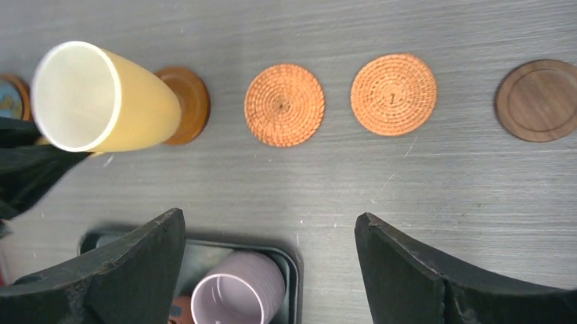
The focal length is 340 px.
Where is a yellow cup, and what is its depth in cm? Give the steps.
Location: (81, 93)
Edge pixels: (106, 51), (106, 151)
Size in the image = 151 − 51 = 100 px
Real size ≈ 7.4 cm
Distance = focal length × real size ÷ size in the image = 340 × 7.4 ÷ 100 = 25.2 cm
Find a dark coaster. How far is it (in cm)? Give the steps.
Location: (544, 93)
Edge pixels: (543, 59), (543, 141)
Size in the image = 141 − 59 = 82 px
Real size ≈ 9.0 cm
Distance = focal length × real size ÷ size in the image = 340 × 9.0 ÷ 82 = 37.3 cm
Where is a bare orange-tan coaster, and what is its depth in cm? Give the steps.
Location: (283, 102)
Edge pixels: (284, 63), (284, 146)
Size in the image = 146 − 63 = 83 px
Real size ≈ 10.8 cm
Distance = focal length × real size ÷ size in the image = 340 × 10.8 ÷ 83 = 44.2 cm
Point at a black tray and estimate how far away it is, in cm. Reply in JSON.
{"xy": [205, 252], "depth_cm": 48.7}
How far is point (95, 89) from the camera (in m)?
0.286
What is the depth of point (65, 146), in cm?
25.3
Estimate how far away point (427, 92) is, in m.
0.400
